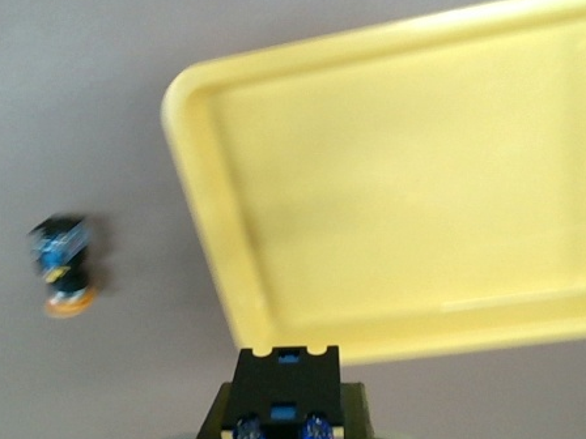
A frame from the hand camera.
please estimate depth for the tray at x=428, y=171 Answer: The camera depth at the tray at x=428, y=171 is 38.4 cm.
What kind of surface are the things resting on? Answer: They are on a plain, smooth grey surface.
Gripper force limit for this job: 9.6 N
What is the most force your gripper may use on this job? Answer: 9.6 N
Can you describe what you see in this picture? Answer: A yellow tray and a small black, blue and orange object sit on a grey surface, with a dark gripper at the bottom edge.
Let me know the depth of the surface at x=243, y=247. Answer: The camera depth at the surface at x=243, y=247 is 42.7 cm.
depth check: the surface at x=131, y=58 beyond the surface at x=548, y=1? Yes or no? Answer: Yes.
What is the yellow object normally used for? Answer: Holding or carrying things
From where the camera stands, is the surface at x=434, y=301 or the surface at x=68, y=0 closer? Answer: When the surface at x=434, y=301 and the surface at x=68, y=0 are compared by distance to the camera, the closer is the surface at x=68, y=0.
